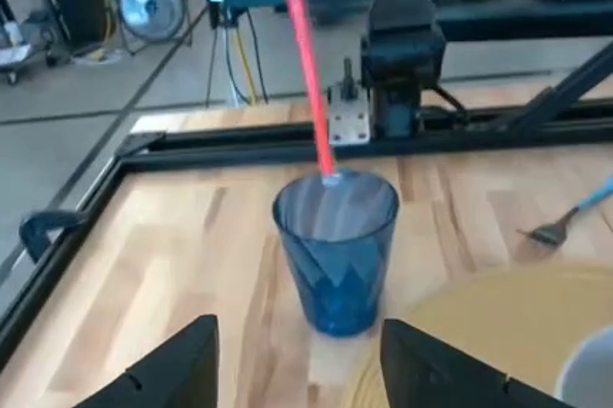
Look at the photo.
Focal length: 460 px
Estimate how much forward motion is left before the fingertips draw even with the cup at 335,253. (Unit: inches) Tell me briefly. The cup at 335,253: 7.8 in.
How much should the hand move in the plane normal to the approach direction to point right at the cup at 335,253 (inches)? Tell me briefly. You'd move 1.5 in to the right and 1.9 in down.
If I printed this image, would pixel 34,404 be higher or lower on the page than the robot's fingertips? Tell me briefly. Pixel 34,404 is lower in the image.
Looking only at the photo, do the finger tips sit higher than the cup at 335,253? No.
